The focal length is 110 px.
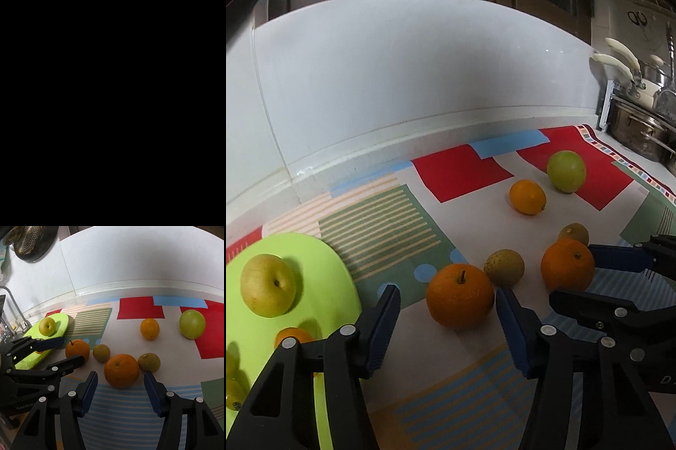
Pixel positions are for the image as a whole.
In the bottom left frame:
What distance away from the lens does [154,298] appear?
243 mm

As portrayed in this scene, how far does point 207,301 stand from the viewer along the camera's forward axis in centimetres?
19.5

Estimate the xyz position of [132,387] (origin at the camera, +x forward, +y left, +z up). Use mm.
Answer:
(119, -25, -61)

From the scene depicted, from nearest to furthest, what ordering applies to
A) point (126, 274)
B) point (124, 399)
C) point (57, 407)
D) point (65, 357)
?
point (57, 407) → point (124, 399) → point (65, 357) → point (126, 274)

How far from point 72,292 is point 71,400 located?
33.4 centimetres

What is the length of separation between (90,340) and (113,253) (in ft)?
0.739

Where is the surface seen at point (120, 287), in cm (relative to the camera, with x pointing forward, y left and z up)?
(27.0, -2.0, 13.9)

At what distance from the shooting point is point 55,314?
30.6 centimetres

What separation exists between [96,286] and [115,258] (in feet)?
0.334

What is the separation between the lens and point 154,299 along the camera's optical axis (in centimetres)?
24.2

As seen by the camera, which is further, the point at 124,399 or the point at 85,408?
the point at 124,399

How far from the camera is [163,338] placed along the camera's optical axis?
165mm

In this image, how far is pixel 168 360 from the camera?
0.438 ft

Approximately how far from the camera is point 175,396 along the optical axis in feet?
0.199

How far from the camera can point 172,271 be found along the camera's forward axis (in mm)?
206

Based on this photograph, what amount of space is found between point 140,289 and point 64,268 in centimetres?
23.8

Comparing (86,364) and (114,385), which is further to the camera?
(86,364)
